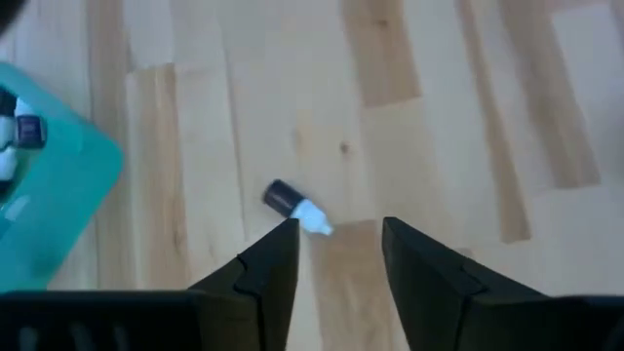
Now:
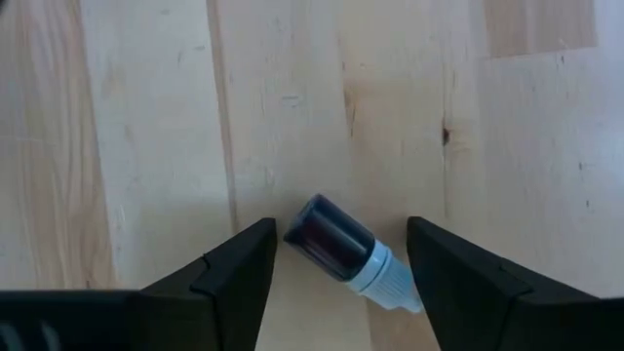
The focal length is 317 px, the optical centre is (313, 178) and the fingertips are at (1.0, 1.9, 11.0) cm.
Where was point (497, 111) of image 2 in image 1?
[370, 135]
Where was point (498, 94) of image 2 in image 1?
[369, 126]
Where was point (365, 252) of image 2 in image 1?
[293, 201]
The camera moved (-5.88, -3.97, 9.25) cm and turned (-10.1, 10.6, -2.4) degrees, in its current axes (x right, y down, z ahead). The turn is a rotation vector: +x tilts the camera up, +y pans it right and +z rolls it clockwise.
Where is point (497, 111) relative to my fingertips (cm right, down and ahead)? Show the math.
In image 1: (370, 135)
Lens distortion: small
Corrected for the turn = (370, 135) rotated by (10.1, -10.6, 2.4) degrees = (315, 78)
Parallax in x = 315 - 497 = -182 px
Pixels from centre = 315 - 313 = 2 px
Depth = (focal length * move right - pixels from centre * move ahead) / parallax = (317 * (-5.88) - 2 * 9.25) / (-182) = (-1863.96 - 18.5) / (-182) = -1882.46 / (-182) = 10.3 cm
Right of the camera = (x - centre x) * depth / focal length = (497 - 313) * 10.3 / 317 = 6.0 cm
Down from the camera = (y - centre y) * depth / focal length = (111 - 178) * 10.3 / 317 = -2.2 cm
From the fingertips = (right, down, depth) - fingertips = (6.0, -2.2, 10.3) - (1.0, 1.9, 11.0) = (5.0, -4.1, -0.7) cm
Between the fingers? no
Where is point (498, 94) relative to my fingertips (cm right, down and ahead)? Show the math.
In image 1: (369, 126)
Lens distortion: small
Corrected for the turn = (369, 126) rotated by (10.1, -10.6, 2.4) degrees = (314, 69)
Parallax in x = 314 - 498 = -184 px
Pixels from centre = 314 - 313 = 1 px
Depth = (focal length * move right - pixels from centre * move ahead) / parallax = (317 * (-5.88) - 1 * 9.25) / (-184) = (-1863.96 - 9.25) / (-184) = -1873.21 / (-184) = 10.2 cm
Right of the camera = (x - centre x) * depth / focal length = (498 - 313) * 10.2 / 317 = 6.0 cm
Down from the camera = (y - centre y) * depth / focal length = (94 - 178) * 10.2 / 317 = -2.7 cm
From the fingertips = (right, down, depth) - fingertips = (6.0, -2.7, 10.2) - (1.0, 1.9, 11.0) = (5.0, -4.6, -0.8) cm
Between the fingers? no
